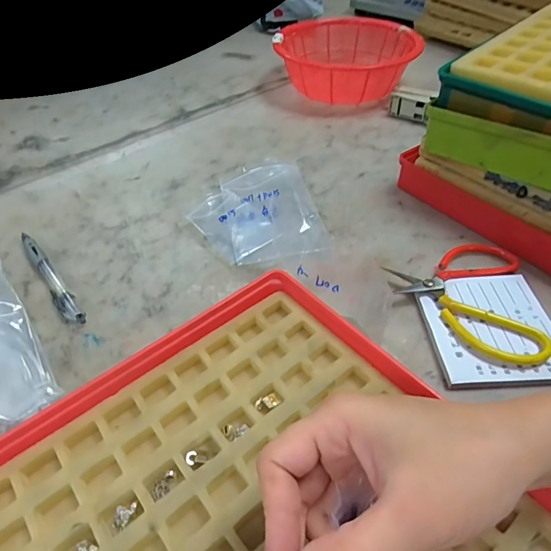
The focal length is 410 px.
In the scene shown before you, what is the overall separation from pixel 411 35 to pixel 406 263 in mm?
436

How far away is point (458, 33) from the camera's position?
73.3 cm

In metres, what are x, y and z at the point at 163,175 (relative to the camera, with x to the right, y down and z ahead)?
(-0.130, -0.115, 0.476)

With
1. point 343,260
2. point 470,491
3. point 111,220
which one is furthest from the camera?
point 111,220

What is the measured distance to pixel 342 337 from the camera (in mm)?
285

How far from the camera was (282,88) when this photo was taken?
0.637 m

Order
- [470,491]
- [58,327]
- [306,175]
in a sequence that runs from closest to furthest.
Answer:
[470,491] < [58,327] < [306,175]

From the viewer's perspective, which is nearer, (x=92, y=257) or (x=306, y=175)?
(x=92, y=257)

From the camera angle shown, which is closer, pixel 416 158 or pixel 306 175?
pixel 416 158

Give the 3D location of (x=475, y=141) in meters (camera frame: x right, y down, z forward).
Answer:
(0.173, -0.116, 0.357)

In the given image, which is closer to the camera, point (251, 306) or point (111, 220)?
point (251, 306)

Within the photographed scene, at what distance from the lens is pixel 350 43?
2.241 ft

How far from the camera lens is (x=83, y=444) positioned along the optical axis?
249 mm

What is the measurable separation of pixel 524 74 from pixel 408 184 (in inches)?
5.30

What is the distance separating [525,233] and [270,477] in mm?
310

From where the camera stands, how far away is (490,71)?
0.347m

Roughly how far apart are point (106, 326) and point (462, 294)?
0.938 ft

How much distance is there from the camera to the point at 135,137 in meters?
0.542

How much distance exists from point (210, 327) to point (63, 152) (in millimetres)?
364

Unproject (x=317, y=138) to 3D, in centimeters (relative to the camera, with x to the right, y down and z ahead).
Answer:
(5.4, -17.7, 53.0)

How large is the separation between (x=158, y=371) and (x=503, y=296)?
0.888 ft

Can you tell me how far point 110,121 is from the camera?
575mm

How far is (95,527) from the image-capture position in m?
0.208
